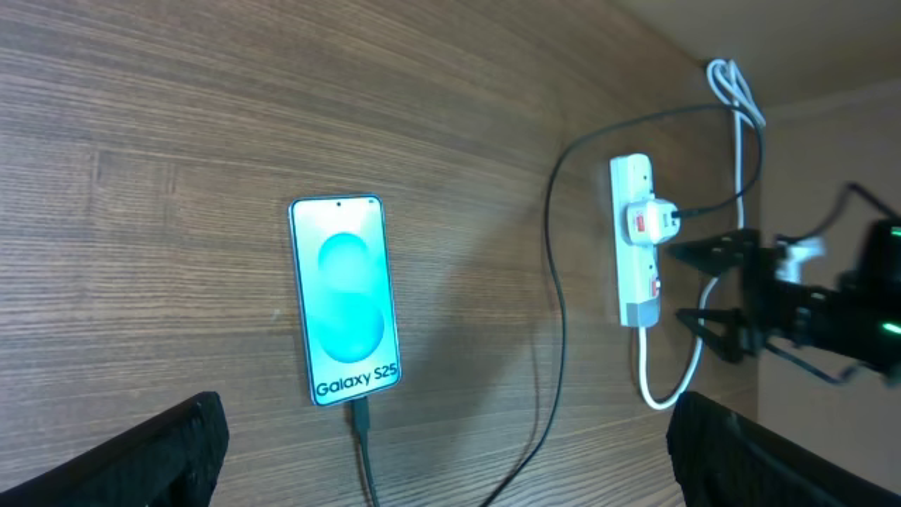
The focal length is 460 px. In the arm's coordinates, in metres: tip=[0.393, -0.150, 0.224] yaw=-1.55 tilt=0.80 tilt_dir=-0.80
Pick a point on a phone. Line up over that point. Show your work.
Phone: at (339, 238)
Spot straight below the gripper: (221, 321)
Error right in the image ≈ 0.075 m
Error up in the image ≈ 0.057 m
Image right, in the arm's axes = (cos(yaw), sin(yaw)) = (cos(-1.55), sin(-1.55)) = (0.021, -1.000)
Image up, in the arm's axes = (-sin(yaw), cos(yaw)) = (1.000, 0.021)
Move = error right × image right + error up × image up = 0.075 × (0.021, -1.000) + 0.057 × (1.000, 0.021) = (0.059, -0.074) m
Target = tip + move = (0.393, -0.150) + (0.059, -0.074) = (0.452, -0.224) m
Distance to move = √(0.059² + (-0.074)²) = 0.095 m
Lined up before the move (within 0.02 m)? 0.095 ≥ 0.02, so no
